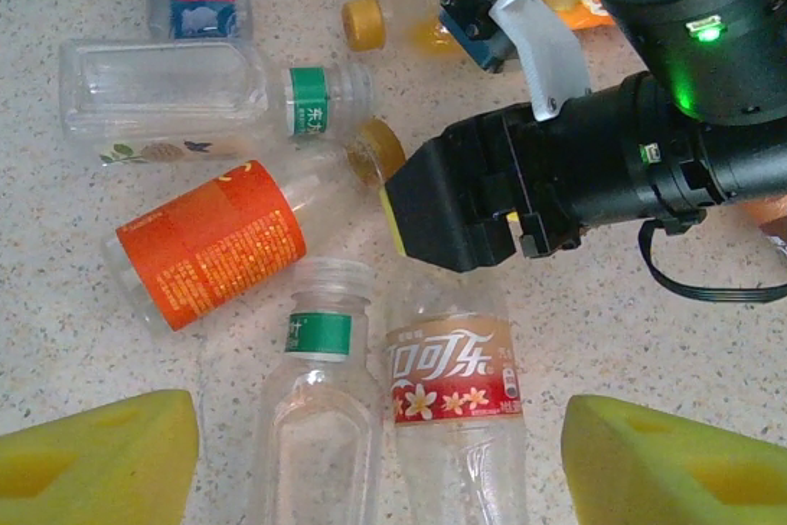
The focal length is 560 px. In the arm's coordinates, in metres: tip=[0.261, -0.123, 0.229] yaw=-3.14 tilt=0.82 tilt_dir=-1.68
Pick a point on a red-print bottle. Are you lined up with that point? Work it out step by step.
Red-print bottle: pixel (456, 436)
Spot straight below the gripper: (334, 416)
Offset right in the picture ≈ 0.054 m
Offset up in the picture ≈ -0.008 m
Picture right, in the arm's axes = (cos(yaw), sin(yaw)) = (cos(-3.14), sin(-3.14)) = (-1.000, -0.002)
Picture up, in the arm's axes = (-sin(yaw), cos(yaw)) = (0.002, -1.000)
Move = offset right × picture right + offset up × picture up = 0.054 × (-1.000, -0.002) + (-0.008) × (0.002, -1.000) = (-0.054, 0.008) m
Goal = tip + move = (0.261, -0.123) + (-0.054, 0.008) = (0.207, -0.115) m
Length of the move = √((-0.054)² + 0.008²) = 0.055 m
Lined up (within 0.02 m)? 0.055 ≥ 0.02, so no
